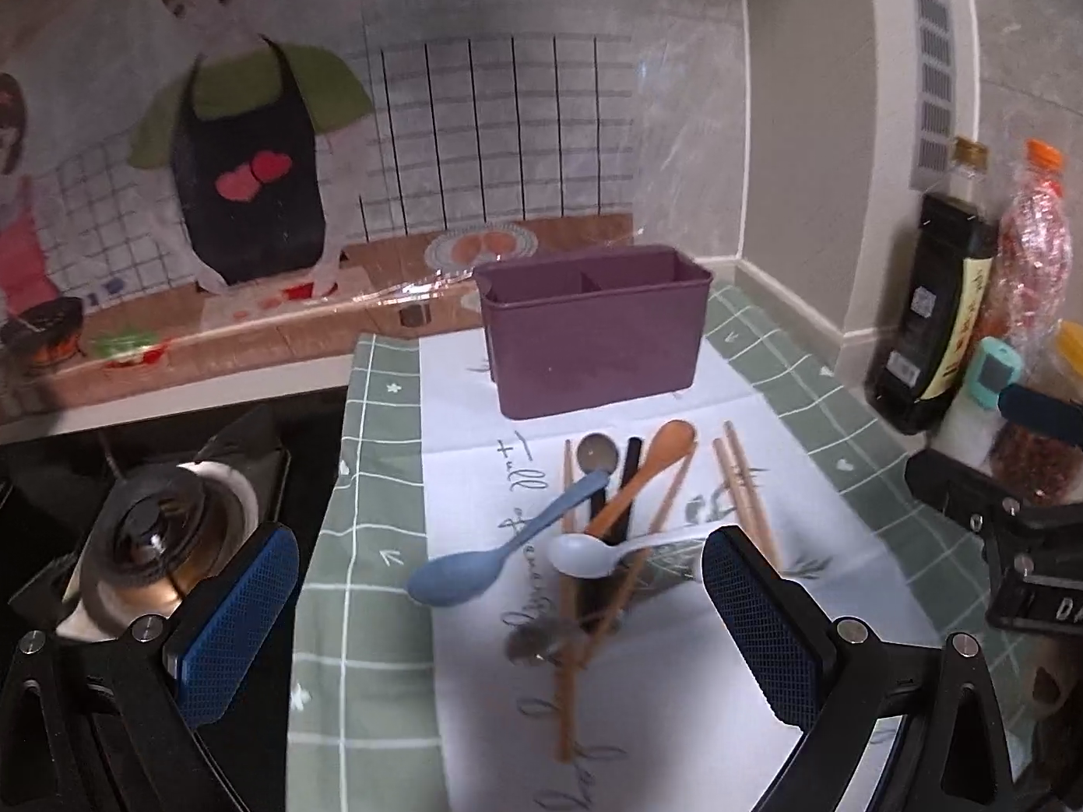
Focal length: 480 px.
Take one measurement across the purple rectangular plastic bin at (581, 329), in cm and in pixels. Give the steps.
Physical size ≈ 13.4 cm
Opposite edges: (588, 250), (615, 400)
Apparent size = √((615 - 588)² + (400 - 250)²) = 152 px
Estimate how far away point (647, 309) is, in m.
0.352
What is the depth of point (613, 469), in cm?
33.5
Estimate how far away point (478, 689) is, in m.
0.207
